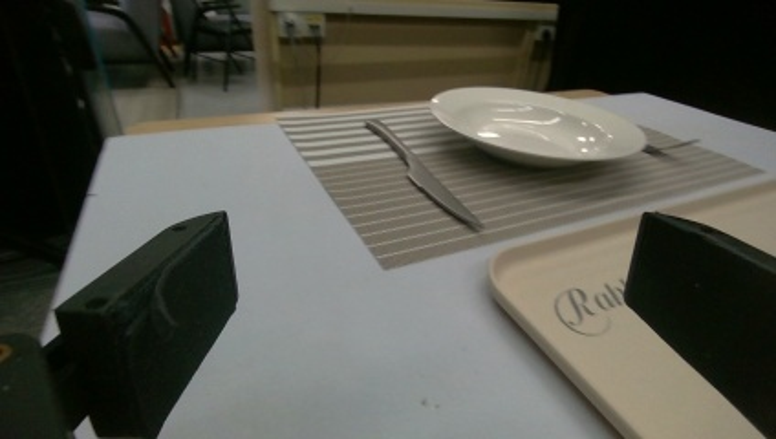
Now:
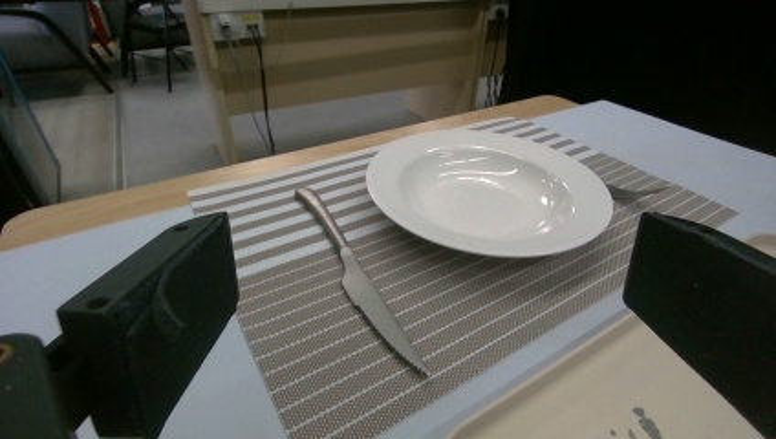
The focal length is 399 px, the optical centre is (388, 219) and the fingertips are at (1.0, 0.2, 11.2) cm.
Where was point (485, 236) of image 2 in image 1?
[530, 152]
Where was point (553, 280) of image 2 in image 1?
[589, 193]
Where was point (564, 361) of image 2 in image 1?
[596, 228]
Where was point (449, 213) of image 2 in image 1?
[499, 139]
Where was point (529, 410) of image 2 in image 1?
[565, 255]
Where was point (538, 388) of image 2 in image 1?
[573, 243]
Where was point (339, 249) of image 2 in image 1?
[404, 156]
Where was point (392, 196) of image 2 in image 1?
[452, 120]
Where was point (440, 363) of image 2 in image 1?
[490, 226]
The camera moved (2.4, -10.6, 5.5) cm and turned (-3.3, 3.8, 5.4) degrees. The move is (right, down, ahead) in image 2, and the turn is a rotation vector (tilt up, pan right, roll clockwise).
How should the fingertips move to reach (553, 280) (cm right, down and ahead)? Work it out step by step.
Match in image 1: (589, 193)
Lens distortion: small
Without the rotation = (589, 193) rotated by (3.3, -3.8, -5.4) degrees = (554, 154)
Parallax in y = 154 - 280 = -126 px
Pixels from centre = 154 - 219 = -65 px
Depth = (focal length × move down - pixels from centre × move ahead) / parallax = (399 × (-10.6) - (-65) × 5.5) / (-126) = (-4229.4 - (-357.5)) / (-126) = -3871.9 / (-126) = 30.7 cm
Right of the camera = (x - centre x) × depth / focal length = (553 - 388) × 30.7 / 399 = 12.7 cm
Down from the camera = (y - centre y) × depth / focal length = (280 - 219) × 30.7 / 399 = 4.7 cm
From the fingertips = (right, down, depth) - fingertips = (12.7, 4.7, 30.7) - (1.0, 0.2, 11.2) = (11.7, 4.5, 19.5) cm
Between the fingers? no
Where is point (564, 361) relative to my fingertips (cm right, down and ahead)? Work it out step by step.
Match in image 1: (596, 228)
Lens distortion: small
Without the rotation = (596, 228) rotated by (3.3, -3.8, -5.4) degrees = (563, 187)
Parallax in y = 187 - 361 = -174 px
Pixels from centre = 187 - 219 = -32 px
Depth = (focal length × move down - pixels from centre × move ahead) / parallax = (399 × (-10.6) - (-32) × 5.5) / (-174) = (-4229.4 - (-176)) / (-174) = -4053.4 / (-174) = 23.3 cm
Right of the camera = (x - centre x) × depth / focal length = (564 - 388) × 23.3 / 399 = 10.3 cm
Down from the camera = (y - centre y) × depth / focal length = (361 - 219) × 23.3 / 399 = 8.3 cm
From the fingertips = (right, down, depth) - fingertips = (10.3, 8.3, 23.3) - (1.0, 0.2, 11.2) = (9.3, 8.1, 12.1) cm
Between the fingers? no
